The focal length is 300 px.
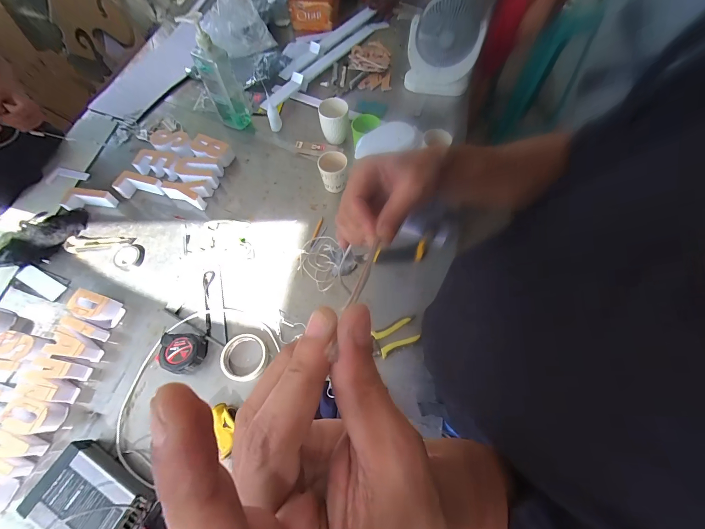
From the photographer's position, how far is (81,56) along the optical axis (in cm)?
189.6

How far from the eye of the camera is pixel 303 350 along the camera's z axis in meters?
0.114

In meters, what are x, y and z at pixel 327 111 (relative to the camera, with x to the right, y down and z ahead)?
(-0.068, -0.422, 0.842)

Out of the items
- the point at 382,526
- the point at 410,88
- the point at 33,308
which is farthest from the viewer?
the point at 410,88

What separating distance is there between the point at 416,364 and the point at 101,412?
0.642 m

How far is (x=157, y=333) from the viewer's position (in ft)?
2.213

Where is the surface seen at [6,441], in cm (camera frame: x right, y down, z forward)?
(-62.8, 32.1, 55.3)

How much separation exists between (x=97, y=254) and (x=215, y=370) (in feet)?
1.521

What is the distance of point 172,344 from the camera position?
2.054 feet

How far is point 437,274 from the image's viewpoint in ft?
2.287

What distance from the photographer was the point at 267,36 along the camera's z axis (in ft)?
4.038

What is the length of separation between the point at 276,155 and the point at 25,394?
30.72 inches

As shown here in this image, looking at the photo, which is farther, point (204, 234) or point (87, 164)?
point (87, 164)

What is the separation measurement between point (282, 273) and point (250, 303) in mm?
100

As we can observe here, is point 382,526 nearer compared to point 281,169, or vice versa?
point 382,526

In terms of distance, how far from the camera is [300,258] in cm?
74.6

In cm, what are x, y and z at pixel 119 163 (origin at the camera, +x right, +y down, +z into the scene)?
(-73.3, -31.6, 95.6)

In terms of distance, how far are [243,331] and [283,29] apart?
1471 millimetres

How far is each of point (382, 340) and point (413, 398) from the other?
12.7cm

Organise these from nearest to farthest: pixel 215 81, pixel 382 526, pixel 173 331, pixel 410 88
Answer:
pixel 382 526 < pixel 173 331 < pixel 215 81 < pixel 410 88

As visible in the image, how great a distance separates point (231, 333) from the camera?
668 mm

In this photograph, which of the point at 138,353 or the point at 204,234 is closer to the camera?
the point at 138,353

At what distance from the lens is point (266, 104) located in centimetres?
96.4
